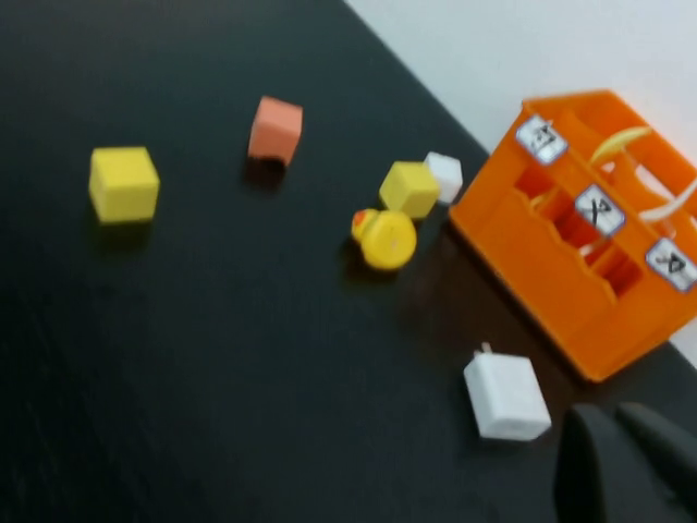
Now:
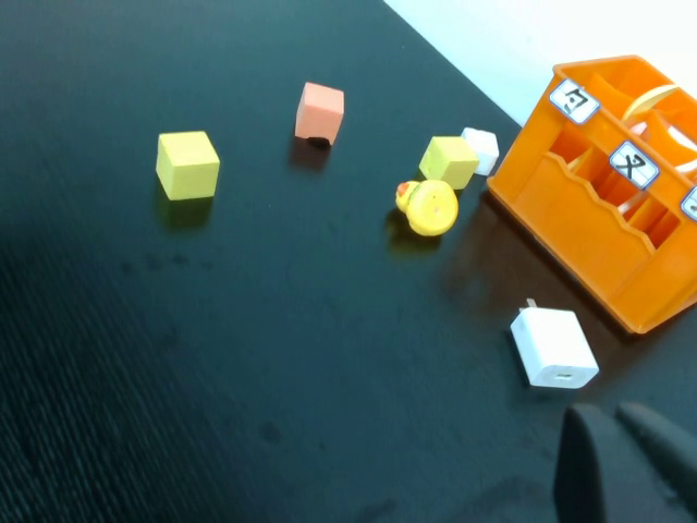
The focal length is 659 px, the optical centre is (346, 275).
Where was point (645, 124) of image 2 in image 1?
[614, 164]
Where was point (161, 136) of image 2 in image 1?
[96, 152]
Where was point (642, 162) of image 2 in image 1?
[608, 208]
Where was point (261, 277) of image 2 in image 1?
[200, 311]
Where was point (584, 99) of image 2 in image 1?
[552, 138]
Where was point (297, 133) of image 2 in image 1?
[251, 151]
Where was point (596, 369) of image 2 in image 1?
[548, 422]
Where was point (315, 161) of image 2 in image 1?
[269, 182]
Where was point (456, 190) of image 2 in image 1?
[416, 220]
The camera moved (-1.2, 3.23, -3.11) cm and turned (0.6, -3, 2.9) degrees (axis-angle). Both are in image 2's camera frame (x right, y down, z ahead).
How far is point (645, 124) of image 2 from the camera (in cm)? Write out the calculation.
Match in image 1: (614, 164)
Lens distortion: small
Without the rotation = (614, 164) rotated by (-0.6, 3, -2.9) degrees = (649, 154)
Shift in y = 154 − 124 = 30 px
Pixels from centre = 154 − 275 = -121 px
Depth = (focal length × move down − pixels from centre × move ahead) ÷ shift = (659 × 3.23 − (-121) × (-3.11)) ÷ 30 = (2128.57 − 376.31) ÷ 30 = 1752.26 ÷ 30 = 58.4 cm
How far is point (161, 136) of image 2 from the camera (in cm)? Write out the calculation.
Match in image 1: (96, 152)
Lens distortion: small
Without the rotation = (96, 152) rotated by (-0.6, 3, -2.9) degrees = (130, 173)
Shift in y = 173 − 136 = 37 px
Pixels from centre = 173 − 275 = -102 px
Depth = (focal length × move down − pixels from centre × move ahead) ÷ shift = (659 × 3.23 − (-102) × (-3.11)) ÷ 37 = (2128.57 − 317.22) ÷ 37 = 1811.35 ÷ 37 = 49.0 cm
